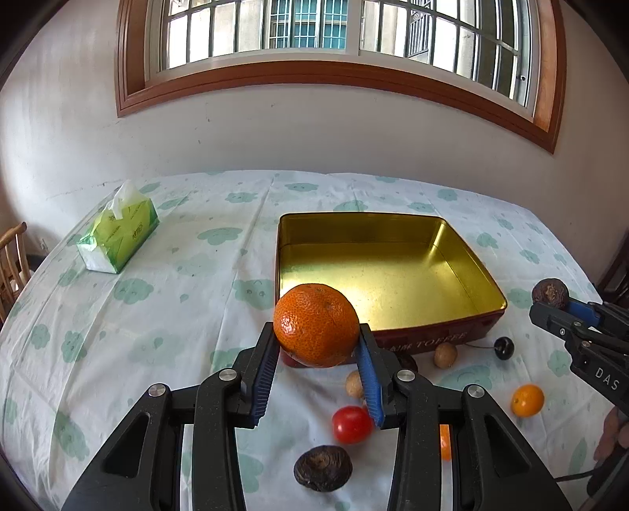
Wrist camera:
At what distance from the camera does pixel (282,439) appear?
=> ~15.0 centimeters
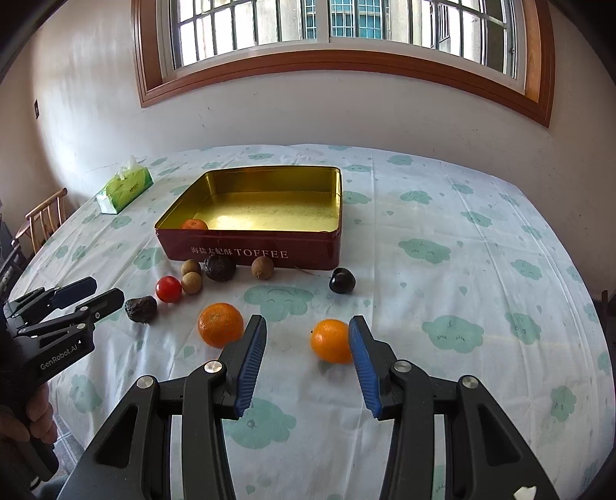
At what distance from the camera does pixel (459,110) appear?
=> ~47.9 centimeters
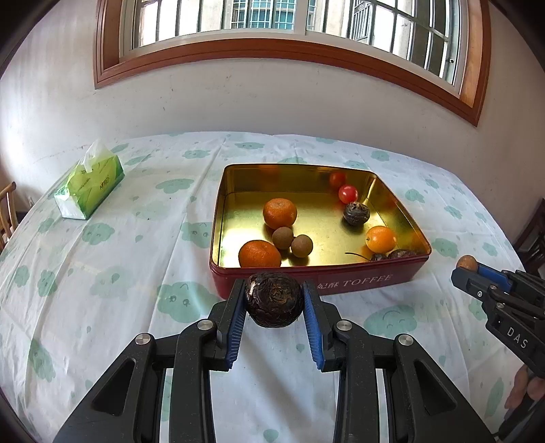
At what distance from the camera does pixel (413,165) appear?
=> ~49.2 centimeters
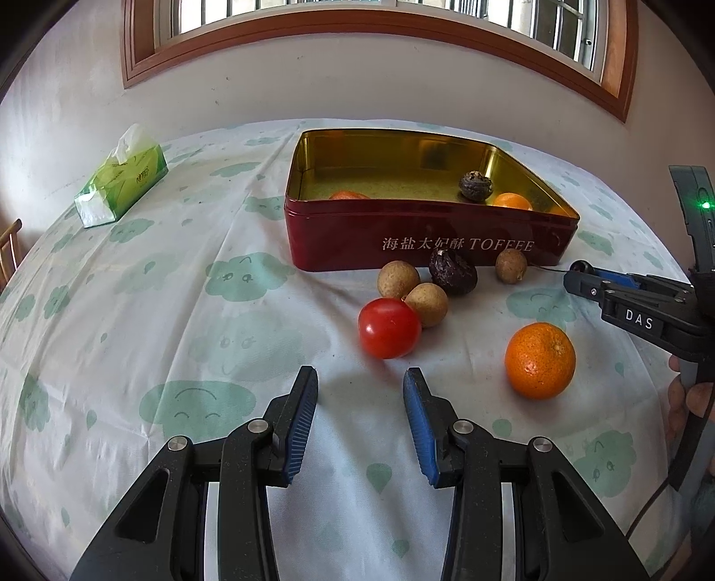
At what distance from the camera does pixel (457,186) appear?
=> ~28.2 centimeters
